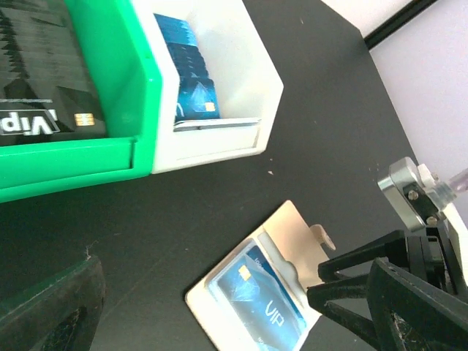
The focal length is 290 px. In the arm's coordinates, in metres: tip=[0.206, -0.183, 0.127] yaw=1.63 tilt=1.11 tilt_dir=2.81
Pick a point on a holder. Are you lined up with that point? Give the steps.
Holder: pixel (292, 233)
Going straight down, the gripper lands at: (120, 305)
Gap right in the image ≈ 0.156 m
Gap up in the image ≈ 0.079 m
Image right, in the arm's axes = (cos(yaw), sin(yaw)) = (cos(1.63), sin(1.63)) = (-0.059, 0.998)
Image up, in the arm's axes = (-sin(yaw), cos(yaw)) = (-0.998, -0.059)
Move = gap right · image right + gap up · image up = 0.156 · (-0.059, 0.998) + 0.079 · (-0.998, -0.059) = (-0.088, 0.151) m
Goal = tip + move = (0.206, -0.183) + (-0.088, 0.151) = (0.118, -0.032) m
Distance to move = √((-0.088)² + 0.151²) = 0.175 m
Lined up (within 0.02 m)? 0.175 ≥ 0.02, so no
